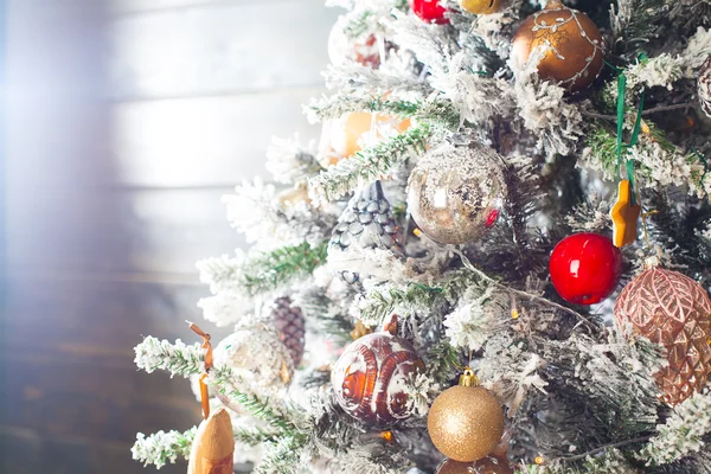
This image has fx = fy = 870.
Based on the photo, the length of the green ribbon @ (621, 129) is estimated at 11.5 centimetres.
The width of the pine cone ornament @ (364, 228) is 5.9 centimetres.
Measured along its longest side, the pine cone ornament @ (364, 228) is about 8.8 centimetres.
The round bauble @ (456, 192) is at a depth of 68.2 centimetres.
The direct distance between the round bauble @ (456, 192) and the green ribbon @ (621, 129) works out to 13.3 centimetres.
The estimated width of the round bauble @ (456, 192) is 7.8 centimetres.
